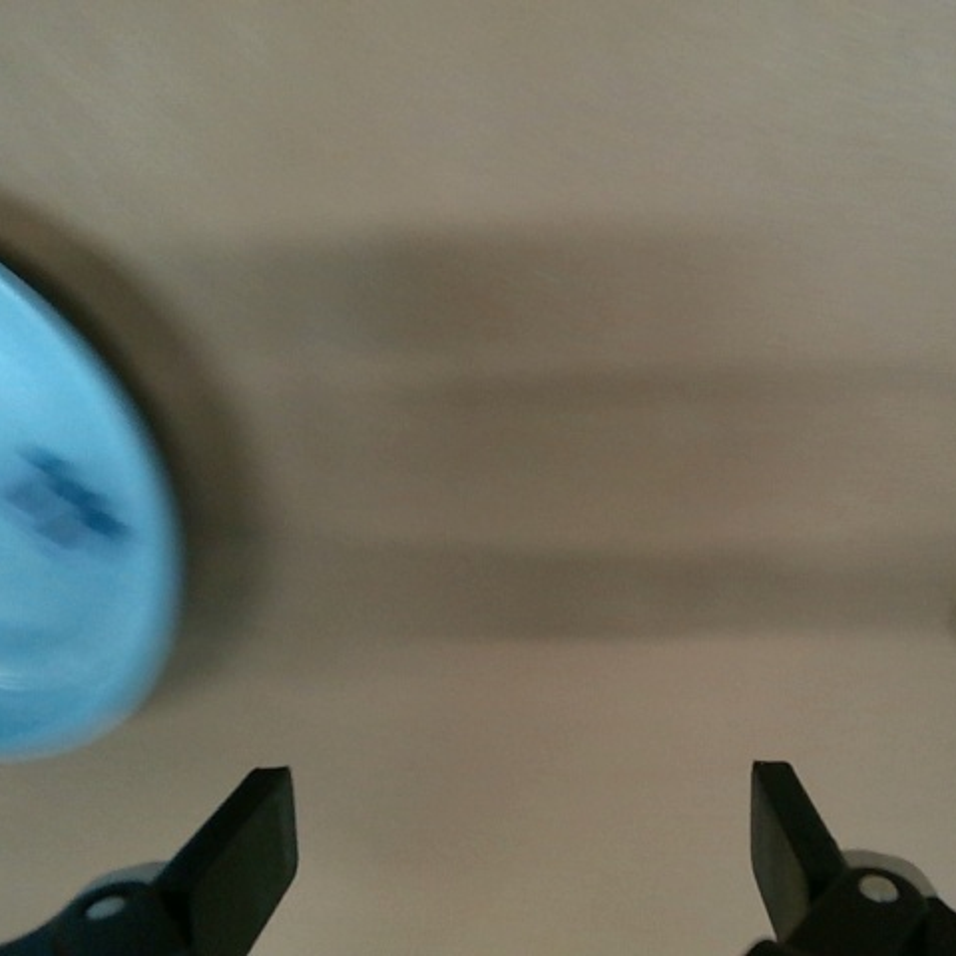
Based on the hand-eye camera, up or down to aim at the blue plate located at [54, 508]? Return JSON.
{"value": "up"}
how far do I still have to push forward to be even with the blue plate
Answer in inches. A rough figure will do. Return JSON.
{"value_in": 4}
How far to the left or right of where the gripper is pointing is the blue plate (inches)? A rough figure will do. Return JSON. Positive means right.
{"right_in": -6}
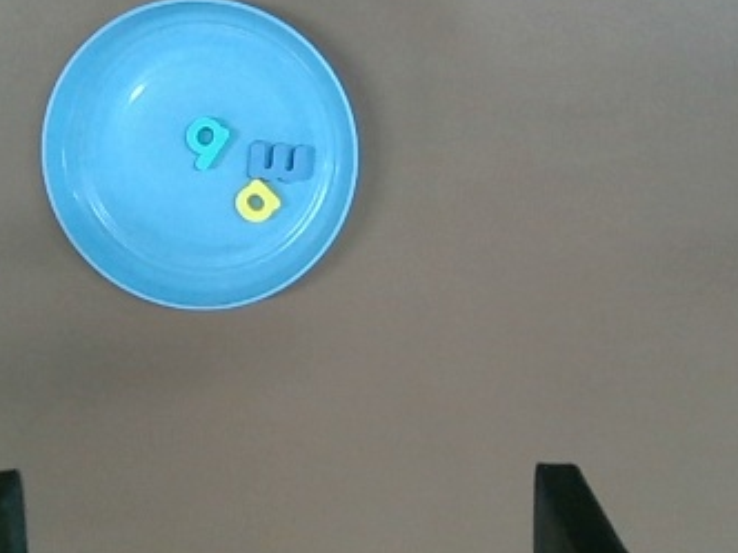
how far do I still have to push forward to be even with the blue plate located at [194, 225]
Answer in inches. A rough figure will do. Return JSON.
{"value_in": 16}
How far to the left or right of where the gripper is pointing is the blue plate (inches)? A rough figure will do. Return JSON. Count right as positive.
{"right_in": -3}
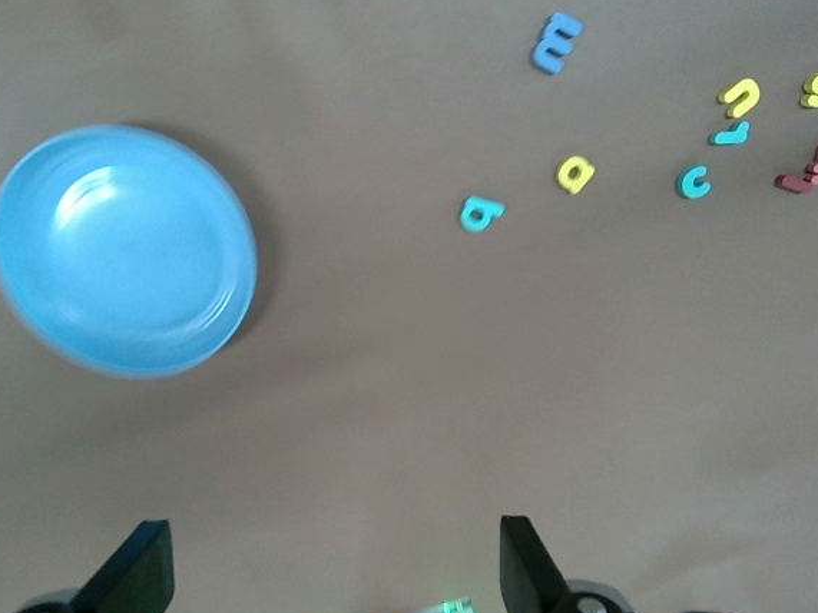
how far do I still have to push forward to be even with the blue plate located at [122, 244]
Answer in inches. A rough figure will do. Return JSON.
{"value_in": 11}
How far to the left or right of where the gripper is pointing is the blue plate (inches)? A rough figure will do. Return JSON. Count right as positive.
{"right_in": -8}
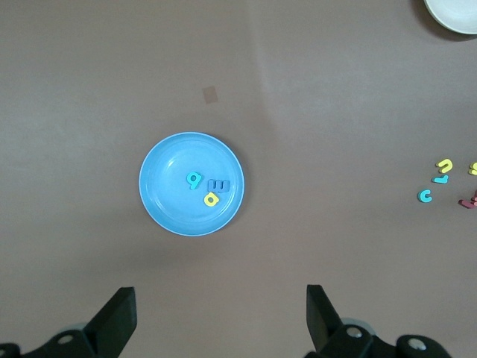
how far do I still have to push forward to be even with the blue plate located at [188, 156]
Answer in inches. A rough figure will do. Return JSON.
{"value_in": 16}
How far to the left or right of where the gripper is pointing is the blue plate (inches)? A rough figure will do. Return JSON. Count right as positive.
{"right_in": -4}
